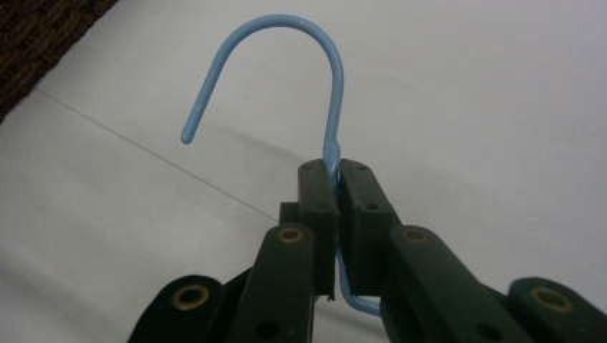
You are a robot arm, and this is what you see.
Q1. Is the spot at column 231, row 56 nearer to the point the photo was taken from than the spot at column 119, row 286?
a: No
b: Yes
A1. a

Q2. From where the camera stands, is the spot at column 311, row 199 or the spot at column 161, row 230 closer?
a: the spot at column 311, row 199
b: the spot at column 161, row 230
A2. a

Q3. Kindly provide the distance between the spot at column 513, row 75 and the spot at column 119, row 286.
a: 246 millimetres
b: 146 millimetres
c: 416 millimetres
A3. a

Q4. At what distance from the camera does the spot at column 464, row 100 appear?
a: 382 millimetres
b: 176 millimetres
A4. b

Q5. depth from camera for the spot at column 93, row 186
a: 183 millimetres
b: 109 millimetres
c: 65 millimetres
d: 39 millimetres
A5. a

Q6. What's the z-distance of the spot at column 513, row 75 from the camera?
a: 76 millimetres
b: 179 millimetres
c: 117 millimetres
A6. b

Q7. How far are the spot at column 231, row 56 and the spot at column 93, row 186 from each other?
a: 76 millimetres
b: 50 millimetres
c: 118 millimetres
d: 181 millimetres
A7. c

